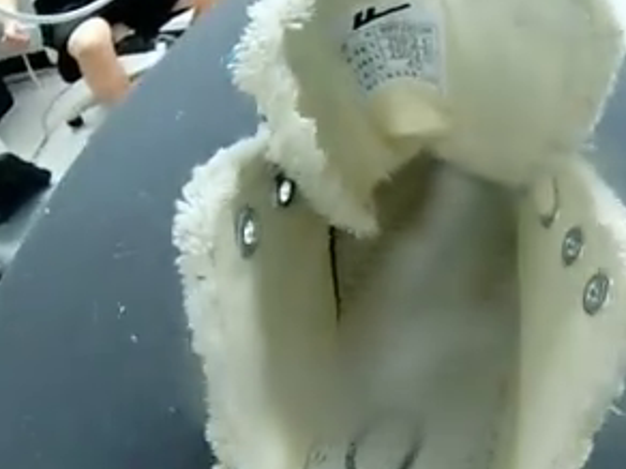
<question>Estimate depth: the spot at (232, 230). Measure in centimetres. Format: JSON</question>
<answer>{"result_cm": 8.8}</answer>
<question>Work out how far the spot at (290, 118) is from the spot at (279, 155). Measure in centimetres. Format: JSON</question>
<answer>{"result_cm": 0.9}</answer>
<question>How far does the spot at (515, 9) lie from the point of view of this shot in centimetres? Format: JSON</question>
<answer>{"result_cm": 8.3}</answer>
